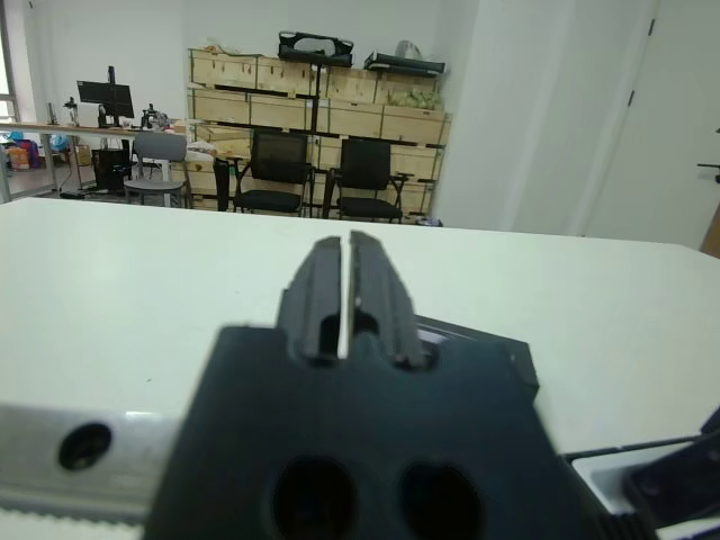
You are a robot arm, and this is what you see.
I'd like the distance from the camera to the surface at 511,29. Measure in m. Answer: 2.35 meters
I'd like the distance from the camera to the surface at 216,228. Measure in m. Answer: 0.52 meters
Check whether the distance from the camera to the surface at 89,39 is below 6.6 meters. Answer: yep
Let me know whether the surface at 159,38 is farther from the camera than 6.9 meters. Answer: nope
